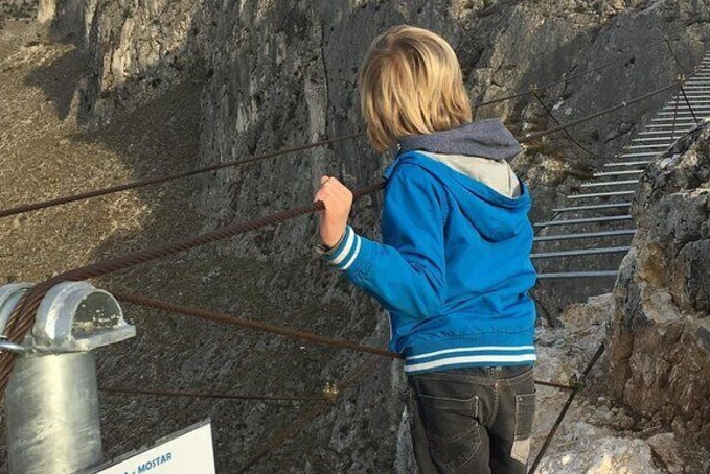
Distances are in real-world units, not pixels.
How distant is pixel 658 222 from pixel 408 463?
2.75 metres

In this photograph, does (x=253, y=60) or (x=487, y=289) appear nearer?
(x=487, y=289)

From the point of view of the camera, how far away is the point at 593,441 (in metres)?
4.02

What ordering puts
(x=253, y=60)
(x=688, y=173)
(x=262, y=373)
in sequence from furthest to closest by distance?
(x=253, y=60) > (x=262, y=373) > (x=688, y=173)

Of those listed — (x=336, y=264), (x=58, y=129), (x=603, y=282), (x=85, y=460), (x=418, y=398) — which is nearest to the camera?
(x=85, y=460)

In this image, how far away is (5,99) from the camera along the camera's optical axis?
4582 cm

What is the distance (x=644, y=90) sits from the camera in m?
13.7

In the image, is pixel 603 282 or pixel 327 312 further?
pixel 327 312

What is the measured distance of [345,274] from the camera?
2.20 metres

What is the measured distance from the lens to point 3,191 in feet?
125

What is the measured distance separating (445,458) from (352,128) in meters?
21.0

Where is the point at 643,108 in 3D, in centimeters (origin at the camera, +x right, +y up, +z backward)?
(578, 259, -1320)

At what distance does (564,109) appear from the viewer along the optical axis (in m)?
15.0

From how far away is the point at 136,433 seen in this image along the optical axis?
21785 millimetres

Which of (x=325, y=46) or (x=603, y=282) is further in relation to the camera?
(x=325, y=46)

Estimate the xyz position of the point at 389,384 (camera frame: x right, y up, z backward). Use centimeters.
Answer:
(88, -375, -1684)

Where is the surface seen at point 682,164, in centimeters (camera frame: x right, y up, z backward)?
(226, 50, -455)

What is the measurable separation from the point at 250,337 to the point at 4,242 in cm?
1809

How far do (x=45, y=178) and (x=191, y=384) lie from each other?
20632 mm

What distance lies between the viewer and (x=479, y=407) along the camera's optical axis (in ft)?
8.27

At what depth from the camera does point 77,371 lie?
159 cm

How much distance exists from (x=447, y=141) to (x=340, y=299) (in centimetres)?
2070

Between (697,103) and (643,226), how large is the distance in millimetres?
6875
